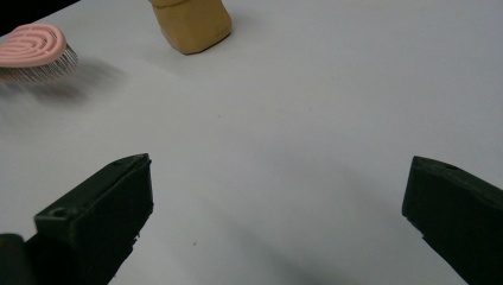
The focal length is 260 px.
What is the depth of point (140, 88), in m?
0.28
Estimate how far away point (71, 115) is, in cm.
27.5
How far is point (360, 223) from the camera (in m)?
0.14
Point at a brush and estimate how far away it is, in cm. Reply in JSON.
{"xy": [39, 59], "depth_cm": 25.5}
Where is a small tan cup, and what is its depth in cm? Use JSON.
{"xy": [195, 20], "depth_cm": 27.9}
